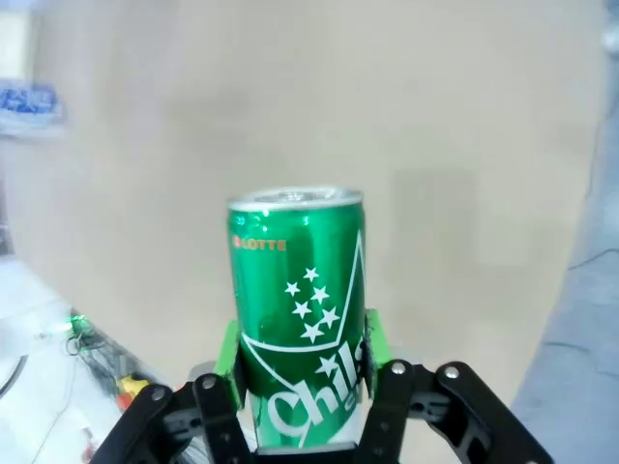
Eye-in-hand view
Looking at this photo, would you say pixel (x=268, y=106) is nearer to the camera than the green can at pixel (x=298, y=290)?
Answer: no
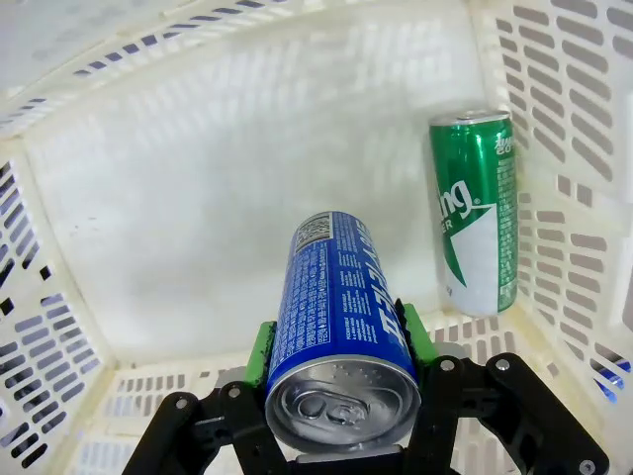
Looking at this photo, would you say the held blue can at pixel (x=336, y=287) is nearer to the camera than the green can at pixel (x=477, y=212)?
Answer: yes
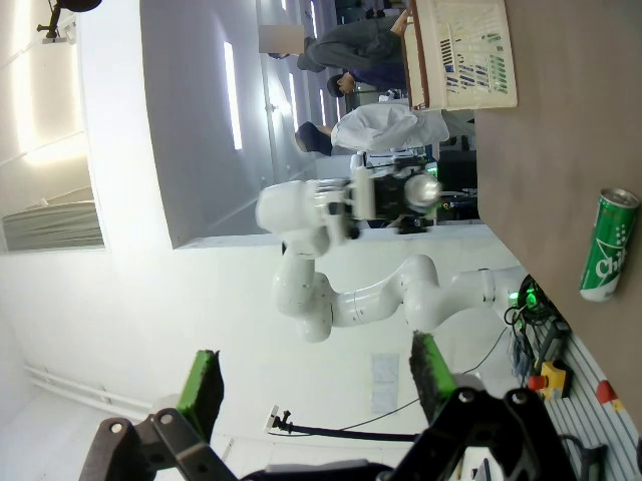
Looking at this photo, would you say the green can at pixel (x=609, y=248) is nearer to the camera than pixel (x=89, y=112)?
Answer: yes
